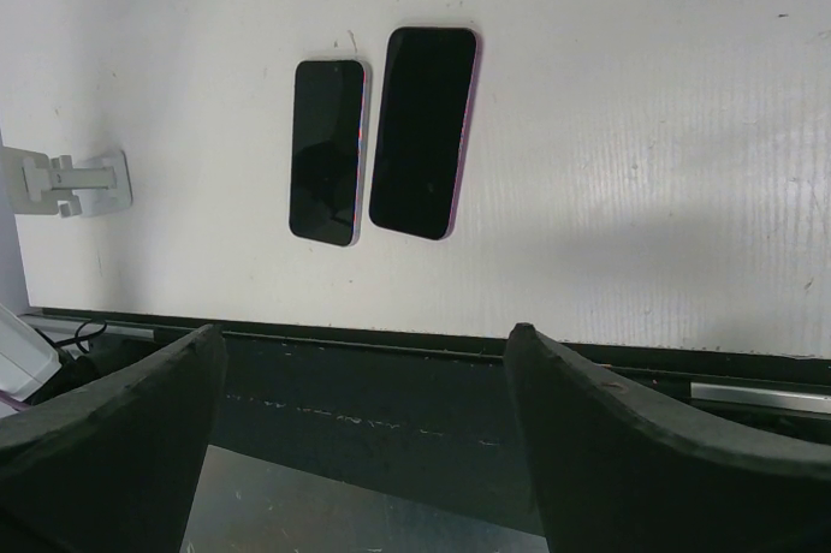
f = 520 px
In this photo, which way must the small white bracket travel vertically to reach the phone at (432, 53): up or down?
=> up
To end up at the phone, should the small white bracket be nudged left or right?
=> right
